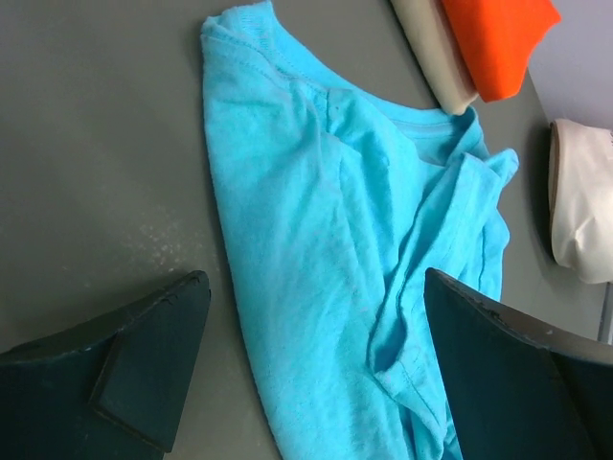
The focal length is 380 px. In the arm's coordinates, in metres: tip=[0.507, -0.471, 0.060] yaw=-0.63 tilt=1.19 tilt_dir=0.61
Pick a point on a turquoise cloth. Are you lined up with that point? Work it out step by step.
Turquoise cloth: at (350, 191)
Spot straight below the gripper: (291, 280)
Error right in the picture ≈ 0.034 m
Error up in the picture ≈ 0.046 m
Picture right, in the arm's axes = (cos(yaw), sin(yaw)) = (cos(-0.63), sin(-0.63)) = (0.808, -0.589)
Picture up, in the arm's axes = (-sin(yaw), cos(yaw)) = (0.589, 0.808)
Move = error right · picture right + error up · picture up = 0.034 · (0.808, -0.589) + 0.046 · (0.589, 0.808) = (0.055, 0.017) m
Goal = tip + move = (0.507, -0.471) + (0.055, 0.017) = (0.562, -0.454) m
Distance to move = √(0.055² + 0.017²) = 0.058 m
Lined up (within 0.02 m)? 0.058 ≥ 0.02, so no
